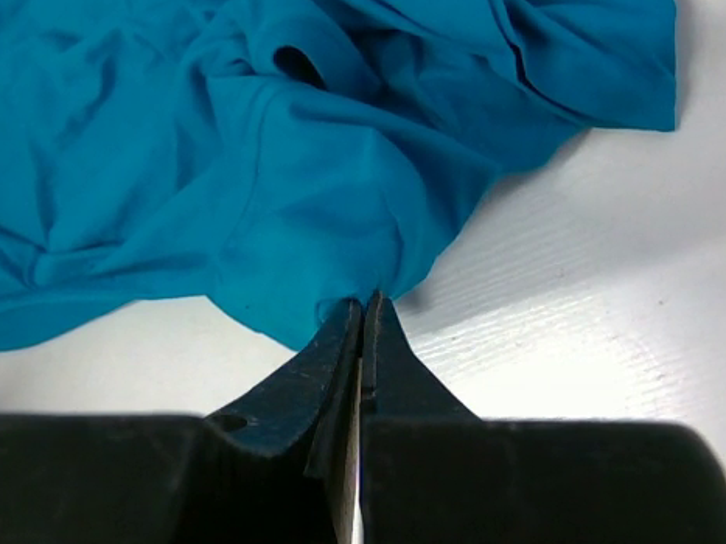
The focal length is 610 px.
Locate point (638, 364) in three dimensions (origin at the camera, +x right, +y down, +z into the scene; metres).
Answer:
(0.117, 0.039, 0.257)

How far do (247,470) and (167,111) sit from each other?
345 mm

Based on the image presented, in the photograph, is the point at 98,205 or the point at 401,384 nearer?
the point at 401,384

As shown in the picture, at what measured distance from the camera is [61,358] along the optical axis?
47.5 cm

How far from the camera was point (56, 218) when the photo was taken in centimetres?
44.4

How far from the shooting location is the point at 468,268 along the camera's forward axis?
0.292 m

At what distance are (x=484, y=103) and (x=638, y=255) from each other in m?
0.092

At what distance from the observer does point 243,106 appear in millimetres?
276

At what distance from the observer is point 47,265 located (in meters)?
0.432

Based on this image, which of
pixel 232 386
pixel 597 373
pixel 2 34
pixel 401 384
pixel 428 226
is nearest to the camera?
pixel 401 384

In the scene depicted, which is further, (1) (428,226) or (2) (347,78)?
(2) (347,78)

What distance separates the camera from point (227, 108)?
286 mm

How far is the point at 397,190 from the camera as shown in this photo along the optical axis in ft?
0.753

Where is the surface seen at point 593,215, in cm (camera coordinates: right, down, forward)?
(9.9, -2.5, 25.9)

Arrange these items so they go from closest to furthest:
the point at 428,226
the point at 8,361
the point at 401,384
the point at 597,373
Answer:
the point at 401,384, the point at 428,226, the point at 597,373, the point at 8,361

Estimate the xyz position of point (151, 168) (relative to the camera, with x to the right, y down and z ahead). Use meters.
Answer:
(-0.131, -0.065, 0.382)

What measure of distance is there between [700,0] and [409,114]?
0.127 meters

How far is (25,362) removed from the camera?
0.503m

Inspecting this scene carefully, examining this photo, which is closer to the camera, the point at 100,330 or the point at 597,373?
the point at 597,373

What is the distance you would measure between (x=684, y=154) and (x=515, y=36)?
0.272 feet

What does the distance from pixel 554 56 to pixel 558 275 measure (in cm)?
9.4

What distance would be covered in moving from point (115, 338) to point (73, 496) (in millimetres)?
436

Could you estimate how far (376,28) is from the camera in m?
0.278
